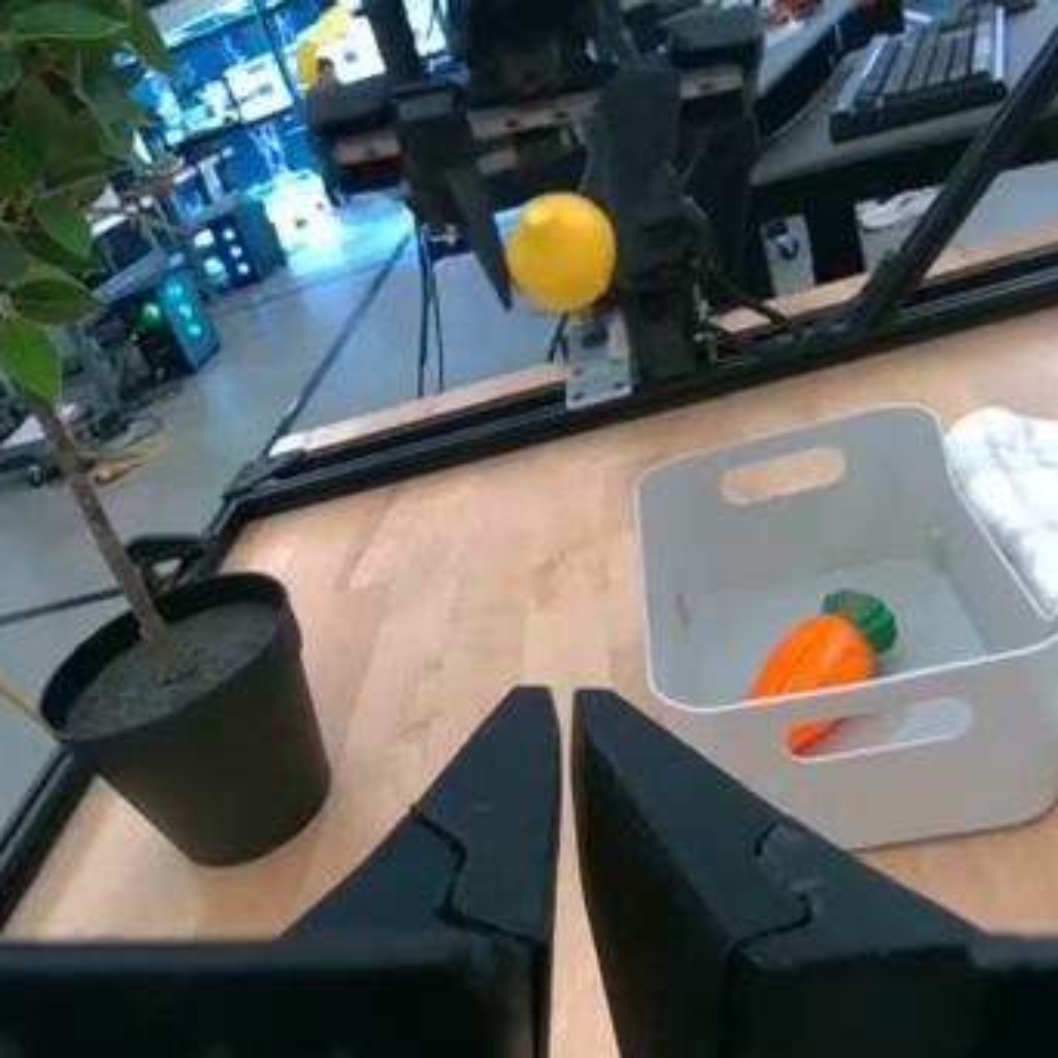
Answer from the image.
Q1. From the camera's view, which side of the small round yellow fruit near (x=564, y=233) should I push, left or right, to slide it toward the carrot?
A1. Left

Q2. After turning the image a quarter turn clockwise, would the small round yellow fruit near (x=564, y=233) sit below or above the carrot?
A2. Above

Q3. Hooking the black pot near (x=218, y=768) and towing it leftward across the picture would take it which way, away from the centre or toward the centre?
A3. Away from the centre

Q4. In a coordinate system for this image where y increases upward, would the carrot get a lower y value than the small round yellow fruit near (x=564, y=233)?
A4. Yes

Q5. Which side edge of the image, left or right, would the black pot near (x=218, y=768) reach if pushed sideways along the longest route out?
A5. Right

